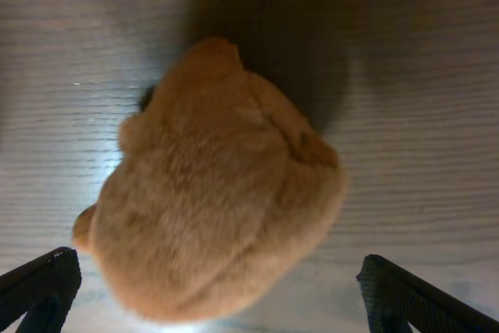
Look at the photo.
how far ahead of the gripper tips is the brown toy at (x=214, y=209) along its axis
I'd say 0.2 in.
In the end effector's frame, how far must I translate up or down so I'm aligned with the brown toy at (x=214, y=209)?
You'd move 0.8 in up.
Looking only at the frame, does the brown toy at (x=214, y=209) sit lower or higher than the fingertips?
The brown toy at (x=214, y=209) is higher in the frame.
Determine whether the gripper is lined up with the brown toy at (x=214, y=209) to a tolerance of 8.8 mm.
No
